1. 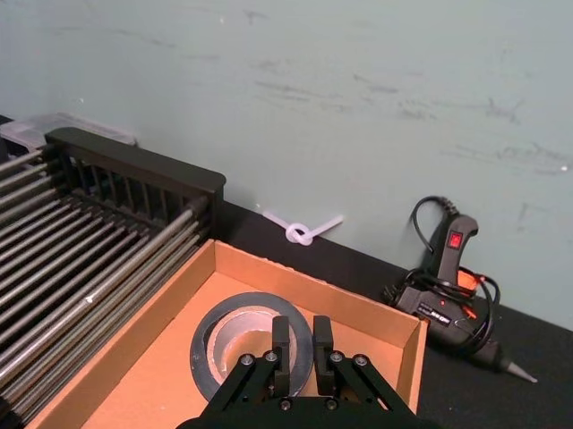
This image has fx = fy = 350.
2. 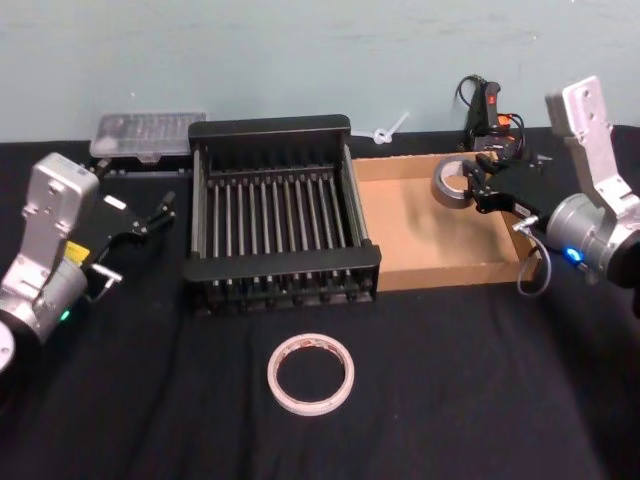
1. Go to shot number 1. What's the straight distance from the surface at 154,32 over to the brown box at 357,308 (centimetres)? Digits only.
34.9
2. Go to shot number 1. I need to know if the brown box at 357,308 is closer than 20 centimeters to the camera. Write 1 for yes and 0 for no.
0
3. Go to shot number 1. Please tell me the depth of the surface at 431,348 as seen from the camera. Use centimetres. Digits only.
30.5
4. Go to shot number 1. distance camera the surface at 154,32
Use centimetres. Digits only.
37.1
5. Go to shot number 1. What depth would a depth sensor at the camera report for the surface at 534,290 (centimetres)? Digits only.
32.5
